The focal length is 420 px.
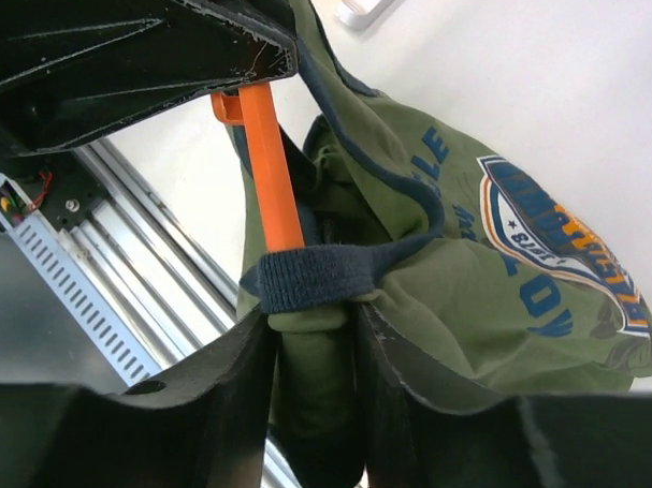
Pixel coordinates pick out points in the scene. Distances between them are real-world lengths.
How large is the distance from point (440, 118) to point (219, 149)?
226mm

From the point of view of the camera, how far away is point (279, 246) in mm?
118

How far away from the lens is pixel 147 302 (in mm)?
436

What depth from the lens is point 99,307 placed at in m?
0.443

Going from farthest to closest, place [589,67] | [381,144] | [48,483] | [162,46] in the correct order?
[589,67]
[381,144]
[162,46]
[48,483]

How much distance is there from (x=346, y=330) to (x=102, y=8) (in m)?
0.103

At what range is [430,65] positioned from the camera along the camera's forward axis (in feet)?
1.360

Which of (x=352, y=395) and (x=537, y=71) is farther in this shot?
(x=537, y=71)

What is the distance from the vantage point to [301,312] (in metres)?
0.112

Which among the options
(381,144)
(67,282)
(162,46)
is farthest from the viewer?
(67,282)

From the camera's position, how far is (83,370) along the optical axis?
1.439 feet

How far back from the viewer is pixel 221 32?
111 millimetres

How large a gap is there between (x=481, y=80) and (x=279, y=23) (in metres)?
0.339

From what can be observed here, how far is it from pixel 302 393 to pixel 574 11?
45.5 centimetres

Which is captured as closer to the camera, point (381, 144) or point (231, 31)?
point (231, 31)

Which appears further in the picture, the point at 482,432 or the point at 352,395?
the point at 352,395

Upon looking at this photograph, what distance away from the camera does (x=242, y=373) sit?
0.083 meters

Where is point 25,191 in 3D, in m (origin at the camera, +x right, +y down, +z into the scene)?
(-0.336, -0.059, 0.463)

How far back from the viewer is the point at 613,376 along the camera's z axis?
32.0cm

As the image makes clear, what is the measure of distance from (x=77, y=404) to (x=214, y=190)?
0.421m

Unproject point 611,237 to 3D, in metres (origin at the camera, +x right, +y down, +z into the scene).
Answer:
(0.254, -0.006, 0.371)

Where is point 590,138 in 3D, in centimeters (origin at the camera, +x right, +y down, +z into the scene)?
(24.2, -9.7, 38.3)

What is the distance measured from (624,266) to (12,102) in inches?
17.15
